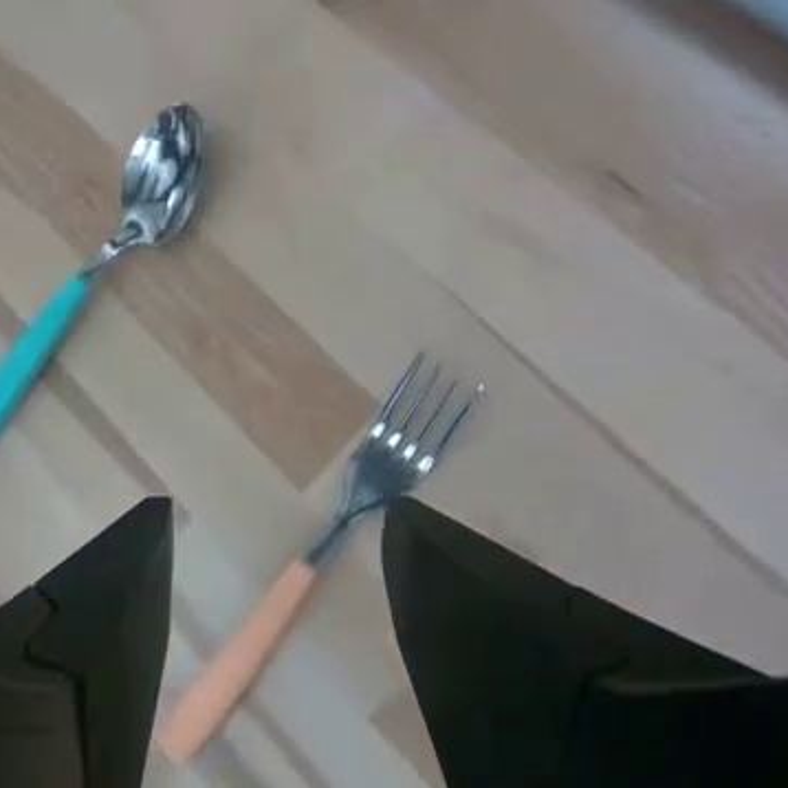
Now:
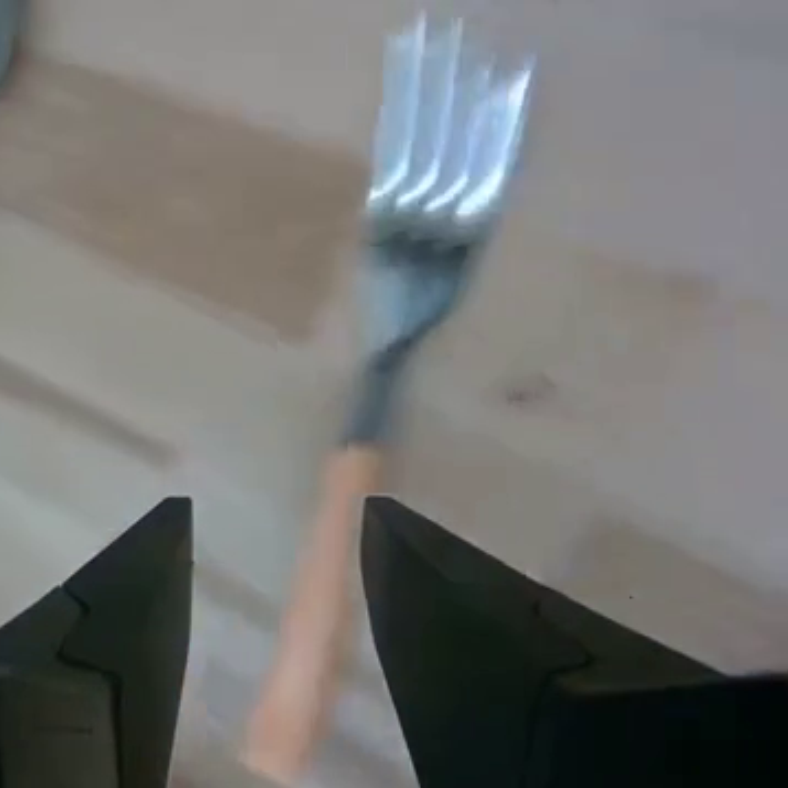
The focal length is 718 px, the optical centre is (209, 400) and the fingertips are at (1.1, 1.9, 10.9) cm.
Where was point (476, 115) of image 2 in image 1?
[429, 422]
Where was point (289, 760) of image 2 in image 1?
[186, 751]
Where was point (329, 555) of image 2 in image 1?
[262, 623]
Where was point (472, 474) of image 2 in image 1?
[366, 610]
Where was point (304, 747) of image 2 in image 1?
[199, 745]
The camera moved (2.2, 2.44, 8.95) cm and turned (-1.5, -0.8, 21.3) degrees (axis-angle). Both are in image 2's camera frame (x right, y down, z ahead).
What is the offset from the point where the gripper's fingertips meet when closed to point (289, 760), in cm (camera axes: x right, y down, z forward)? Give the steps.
Match in image 1: (186, 751)
Lens distortion: small
Without the rotation = (186, 751) rotated by (1.5, 0.8, -21.3) degrees = (320, 711)
Disparity in y = 711 − 760 = -49 px
Pixels from centre = 711 − 400 = 311 px
Depth = (focal length × move down − pixels from centre × move ahead) ÷ disparity = (718 × 2.44 − 311 × 8.95) ÷ (-49) = (1751.92 − 2783.45) ÷ (-49) = -1031.53 ÷ (-49) = 21.1 cm
Right of the camera = (x − centre x) × depth ÷ focal length = (289 − 209) × 21.1 ÷ 718 = 2.4 cm
Down from the camera = (y − centre y) × depth ÷ focal length = (760 − 400) × 21.1 ÷ 718 = 10.6 cm
From the fingertips = (right, down, depth) − fingertips = (2.4, 10.6, 21.1) − (1.1, 1.9, 10.9) = (1.3, 8.7, 10.2) cm
Between the fingers? no
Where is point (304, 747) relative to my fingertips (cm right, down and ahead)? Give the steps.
Match in image 1: (199, 745)
Lens distortion: small
Without the rotation = (199, 745) rotated by (1.5, 0.8, -21.3) degrees = (330, 701)
Disparity in y = 701 − 747 = -46 px
Pixels from centre = 701 − 400 = 301 px
Depth = (focal length × move down − pixels from centre × move ahead) ÷ disparity = (718 × 2.44 − 301 × 8.95) ÷ (-46) = (1751.92 − 2693.95) ÷ (-46) = -942.03 ÷ (-46) = 20.5 cm
Right of the camera = (x − centre x) × depth ÷ focal length = (304 − 209) × 20.5 ÷ 718 = 2.7 cm
Down from the camera = (y − centre y) × depth ÷ focal length = (747 − 400) × 20.5 ÷ 718 = 9.9 cm
From the fingertips = (right, down, depth) − fingertips = (2.7, 9.9, 20.5) − (1.1, 1.9, 10.9) = (1.6, 8.0, 9.6) cm
Between the fingers? no
